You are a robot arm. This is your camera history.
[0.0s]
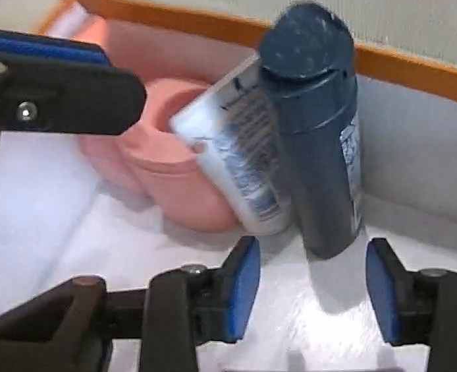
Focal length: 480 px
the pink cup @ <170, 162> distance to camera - 22 centimetres
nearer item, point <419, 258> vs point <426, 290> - Point <426, 290>
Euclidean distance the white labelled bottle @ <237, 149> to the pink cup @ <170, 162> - 4 centimetres
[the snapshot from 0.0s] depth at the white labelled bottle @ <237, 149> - 21 centimetres
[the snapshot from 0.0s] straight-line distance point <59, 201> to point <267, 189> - 14 centimetres
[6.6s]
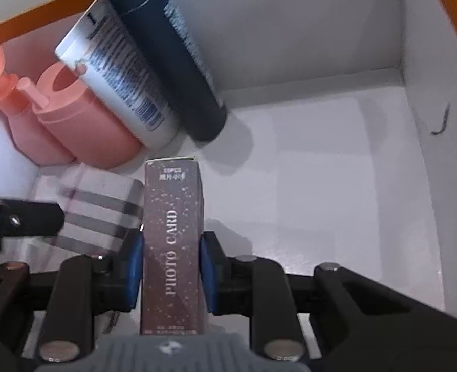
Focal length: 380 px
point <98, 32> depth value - 19 centimetres
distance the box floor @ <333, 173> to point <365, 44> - 8 centimetres
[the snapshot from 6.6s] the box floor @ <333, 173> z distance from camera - 22 centimetres
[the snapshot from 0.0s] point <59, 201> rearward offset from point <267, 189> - 7 centimetres
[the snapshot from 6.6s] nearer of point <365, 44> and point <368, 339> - Point <368, 339>
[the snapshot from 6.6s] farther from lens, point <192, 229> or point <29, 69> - Point <29, 69>
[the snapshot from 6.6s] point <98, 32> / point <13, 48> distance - 8 centimetres
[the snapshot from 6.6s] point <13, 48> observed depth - 22 centimetres
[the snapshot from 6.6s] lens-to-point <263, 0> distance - 19 centimetres
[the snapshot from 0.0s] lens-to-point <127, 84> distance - 14 centimetres
